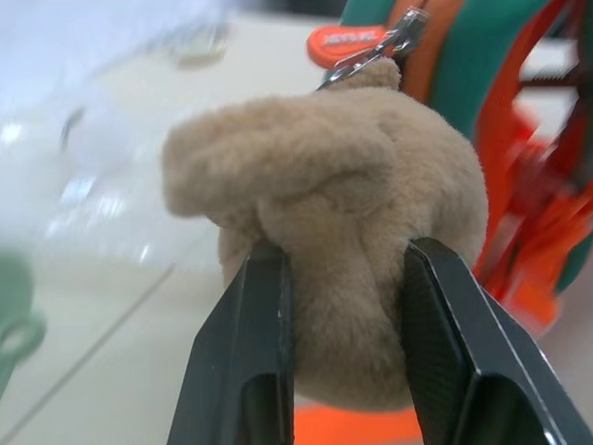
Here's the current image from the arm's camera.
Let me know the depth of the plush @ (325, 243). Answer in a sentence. As far as I can tell, the plush @ (325, 243) is 0.078 m from the camera.
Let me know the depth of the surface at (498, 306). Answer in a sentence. As far as I can tell, the surface at (498, 306) is 0.068 m from the camera.
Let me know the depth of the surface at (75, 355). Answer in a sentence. As far as I can tell, the surface at (75, 355) is 0.308 m from the camera.
